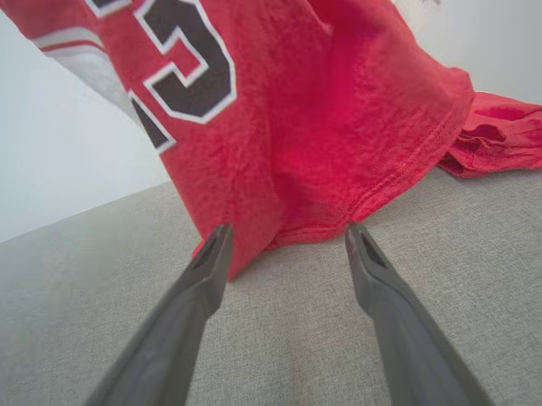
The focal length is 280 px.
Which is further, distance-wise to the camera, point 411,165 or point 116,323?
point 116,323

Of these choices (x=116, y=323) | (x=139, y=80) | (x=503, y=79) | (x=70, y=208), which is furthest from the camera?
(x=70, y=208)

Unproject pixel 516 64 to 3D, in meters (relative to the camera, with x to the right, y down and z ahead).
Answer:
(0.553, -0.319, 0.580)

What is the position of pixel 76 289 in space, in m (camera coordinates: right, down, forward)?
(-0.189, 0.084, 0.280)

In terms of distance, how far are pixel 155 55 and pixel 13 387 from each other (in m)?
0.265

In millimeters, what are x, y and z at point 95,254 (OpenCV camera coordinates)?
(-196, 58, 325)

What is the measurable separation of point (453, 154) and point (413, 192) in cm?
4.6

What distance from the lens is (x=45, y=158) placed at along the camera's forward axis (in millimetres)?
657

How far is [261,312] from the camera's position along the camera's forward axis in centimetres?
19.5

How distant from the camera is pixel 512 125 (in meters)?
0.204

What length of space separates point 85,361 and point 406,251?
25.2 centimetres

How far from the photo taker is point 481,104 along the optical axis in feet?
0.906

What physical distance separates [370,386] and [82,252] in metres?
0.341

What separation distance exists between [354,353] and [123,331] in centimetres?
17.5

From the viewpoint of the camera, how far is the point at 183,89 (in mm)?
142

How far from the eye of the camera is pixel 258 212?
0.596 feet

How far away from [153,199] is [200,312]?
360 millimetres

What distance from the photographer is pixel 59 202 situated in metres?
0.707

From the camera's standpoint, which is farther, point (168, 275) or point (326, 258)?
point (168, 275)

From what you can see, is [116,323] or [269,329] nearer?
[269,329]

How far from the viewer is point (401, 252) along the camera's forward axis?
0.642 feet

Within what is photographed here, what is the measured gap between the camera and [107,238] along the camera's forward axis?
0.349 meters

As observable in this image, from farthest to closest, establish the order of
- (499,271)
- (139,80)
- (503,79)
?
(503,79)
(499,271)
(139,80)
